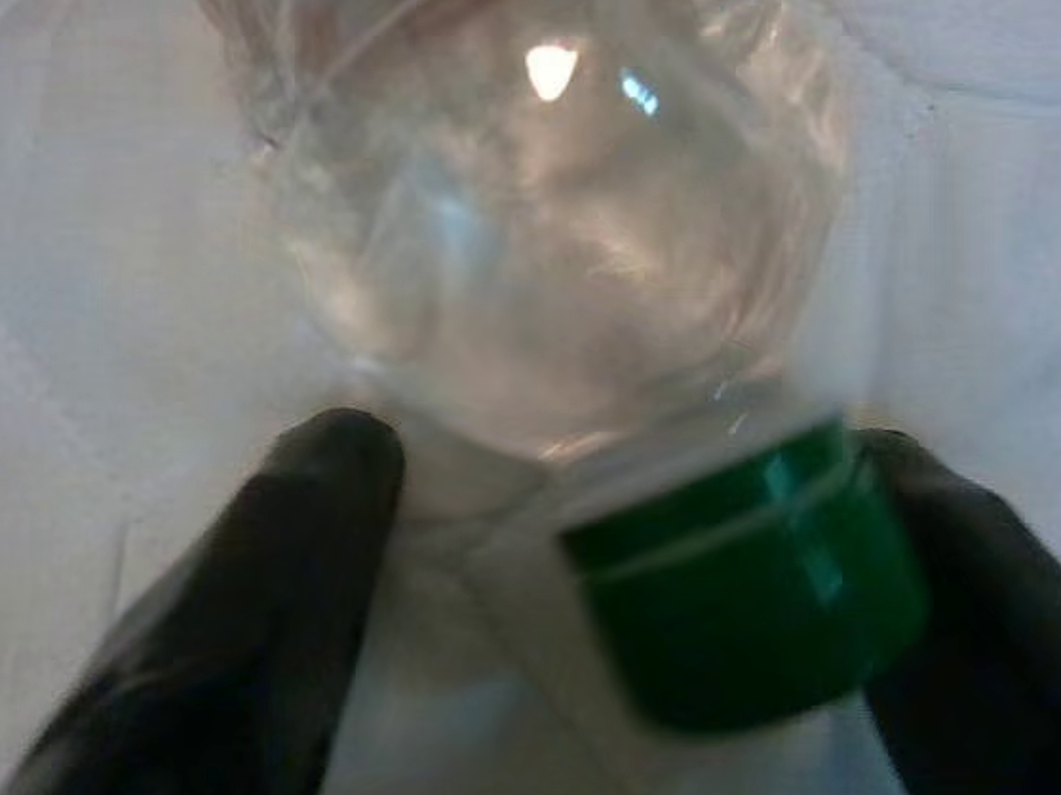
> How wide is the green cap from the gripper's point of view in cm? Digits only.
2.8
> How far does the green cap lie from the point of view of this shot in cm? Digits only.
6.3
